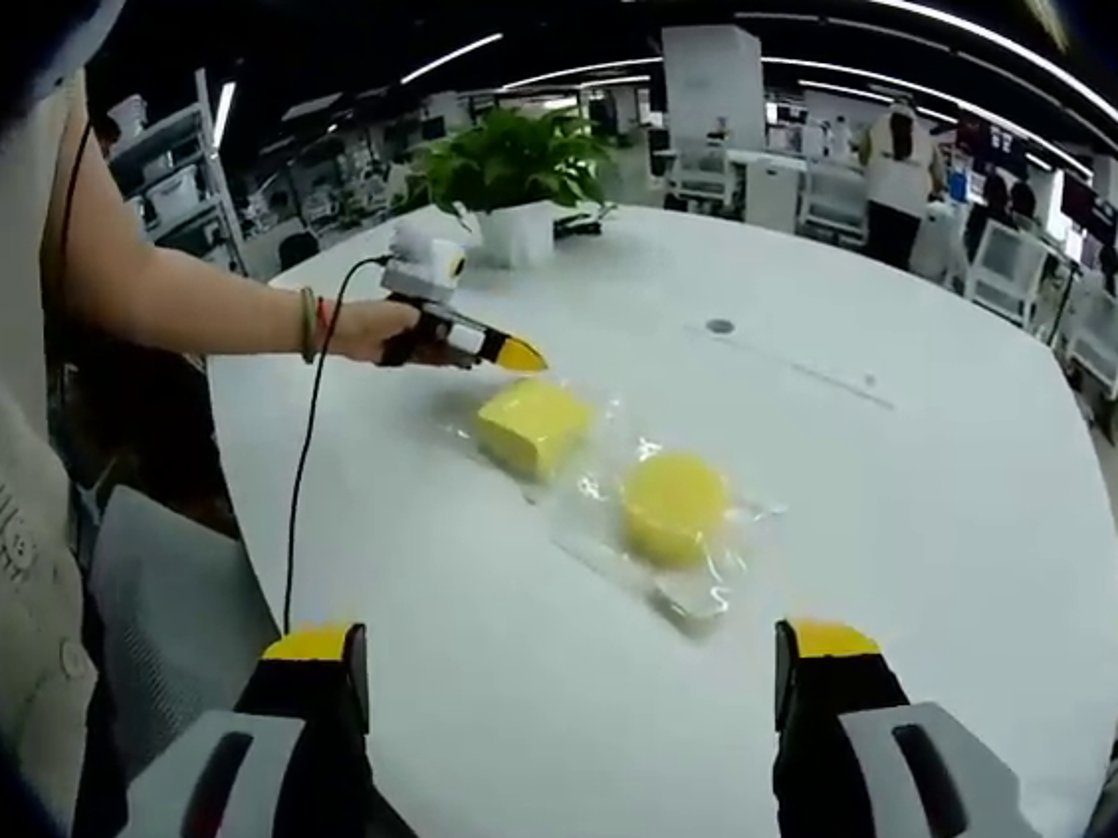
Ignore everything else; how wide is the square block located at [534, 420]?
roughly 9.5 centimetres
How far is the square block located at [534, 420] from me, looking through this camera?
roughly 36.3 centimetres
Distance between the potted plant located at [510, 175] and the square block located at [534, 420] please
roughly 52.3 centimetres
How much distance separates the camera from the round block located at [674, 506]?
roughly 28.3 centimetres
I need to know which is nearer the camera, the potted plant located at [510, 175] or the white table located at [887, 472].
the white table
